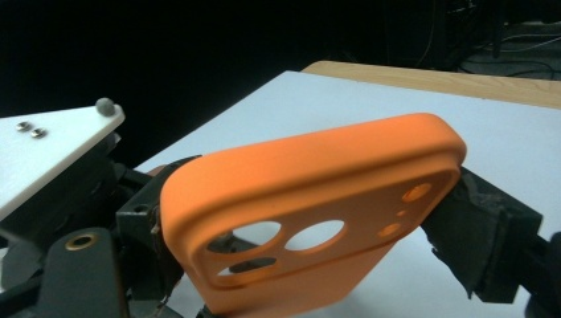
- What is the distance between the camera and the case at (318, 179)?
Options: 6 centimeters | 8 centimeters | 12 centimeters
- 6 centimeters
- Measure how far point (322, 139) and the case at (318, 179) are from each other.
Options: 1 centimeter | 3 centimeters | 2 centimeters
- 1 centimeter
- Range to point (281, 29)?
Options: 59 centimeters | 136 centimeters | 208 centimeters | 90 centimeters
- 136 centimeters
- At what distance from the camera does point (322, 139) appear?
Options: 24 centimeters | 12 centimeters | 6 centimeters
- 6 centimeters
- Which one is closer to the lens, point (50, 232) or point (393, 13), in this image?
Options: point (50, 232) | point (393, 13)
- point (50, 232)
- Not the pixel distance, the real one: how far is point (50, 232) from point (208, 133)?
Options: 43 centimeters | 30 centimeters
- 43 centimeters
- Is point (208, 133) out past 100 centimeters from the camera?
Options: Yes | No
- No
